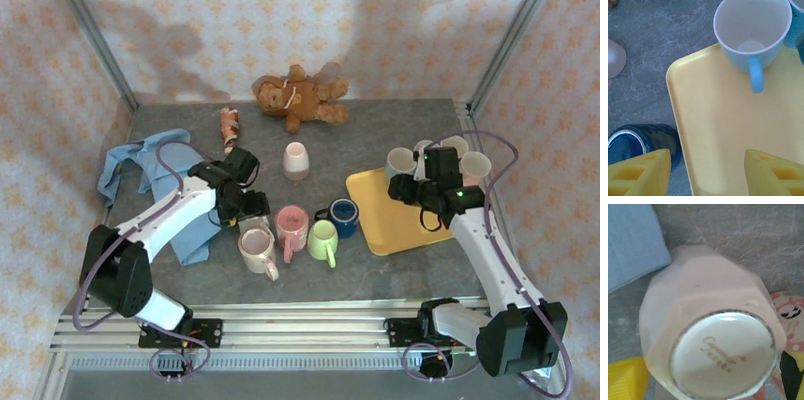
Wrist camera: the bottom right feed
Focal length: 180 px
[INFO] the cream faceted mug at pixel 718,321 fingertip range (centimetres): 3.5
